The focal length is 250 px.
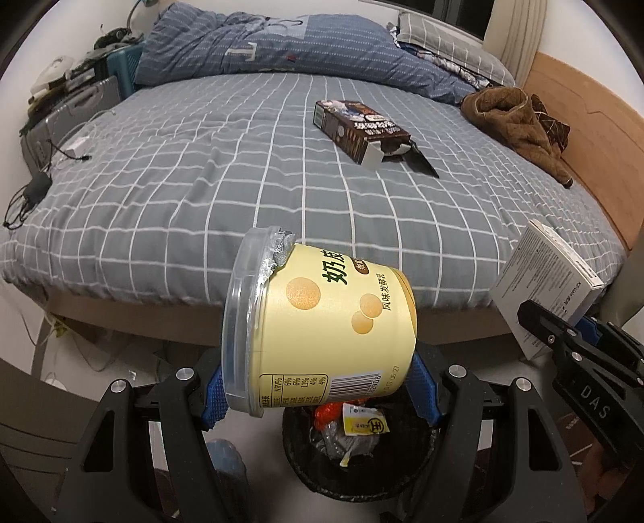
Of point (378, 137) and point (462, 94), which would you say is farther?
point (462, 94)

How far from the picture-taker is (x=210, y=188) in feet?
0.822

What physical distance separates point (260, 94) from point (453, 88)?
2.717 ft

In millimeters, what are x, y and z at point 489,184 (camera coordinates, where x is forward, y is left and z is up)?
(364, -316, 149)

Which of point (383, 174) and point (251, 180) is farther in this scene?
point (383, 174)

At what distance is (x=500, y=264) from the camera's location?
10.04 inches

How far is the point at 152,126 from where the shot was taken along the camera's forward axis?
376 mm

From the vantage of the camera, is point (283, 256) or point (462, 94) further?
point (462, 94)

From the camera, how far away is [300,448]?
0.376m

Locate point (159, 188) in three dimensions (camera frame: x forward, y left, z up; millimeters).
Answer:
(248, 196, 94)

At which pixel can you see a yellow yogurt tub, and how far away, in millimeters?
(322,322), 78 millimeters

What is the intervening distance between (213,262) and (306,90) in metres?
0.626

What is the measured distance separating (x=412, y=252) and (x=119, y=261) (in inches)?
12.49

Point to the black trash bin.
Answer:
(382, 466)

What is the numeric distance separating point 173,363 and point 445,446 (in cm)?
75.6

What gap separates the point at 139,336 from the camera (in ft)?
2.023

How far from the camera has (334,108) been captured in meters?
0.343

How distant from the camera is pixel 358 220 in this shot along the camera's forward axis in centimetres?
24.7

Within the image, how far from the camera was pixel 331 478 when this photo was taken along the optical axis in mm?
327
